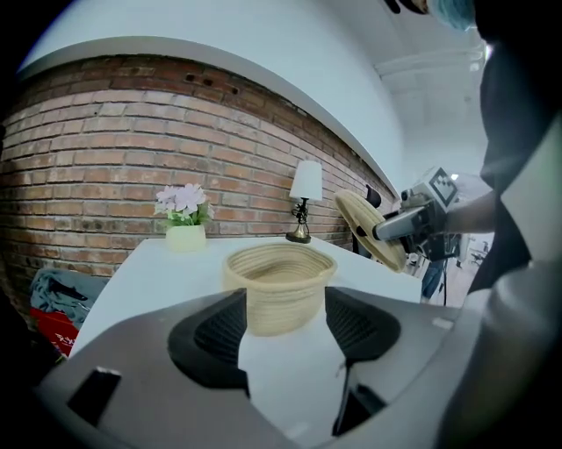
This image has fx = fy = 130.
**Question:** Tell me the distance between the camera and the spot at pixel 347,153. Report lengths in inches. Use a full sentence.
**Answer:** The spot at pixel 347,153 is at a depth of 36.3 inches.

**Question:** Tell me the distance between the camera and the lid at 370,229. Report lengths in inches. Use a full sentence.
**Answer:** The lid at 370,229 is at a depth of 7.7 inches.

**Question:** Tell me the distance between the camera and the spot at pixel 234,195. Report lengths in inches. Use a full sentence.
**Answer:** The spot at pixel 234,195 is at a depth of 20.7 inches.

**Question:** Tell me the distance between the camera and the box at 279,279. Report lengths in inches. Use a full sentence.
**Answer:** The box at 279,279 is at a depth of 10.9 inches.

**Question:** Tell me the distance between the camera and the spot at pixel 340,140. Report lengths in inches. Use a full sentence.
**Answer:** The spot at pixel 340,140 is at a depth of 33.2 inches.

**Question:** Tell me the distance between the camera and the spot at pixel 338,212. Report lengths in inches. Use a full sentence.
**Answer:** The spot at pixel 338,212 is at a depth of 39.2 inches.

**Question:** Figure out whether the spot at pixel 207,118 or the spot at pixel 273,239 is nearer the camera. Use a full sentence.
**Answer:** Between the spot at pixel 273,239 and the spot at pixel 207,118, the one more in the foreground is the spot at pixel 207,118.

**Question:** depth from camera for the spot at pixel 391,253
Report lengths in inches. Use a full sentence.
**Answer:** Looking through the camera, the spot at pixel 391,253 is about 7.5 inches away.

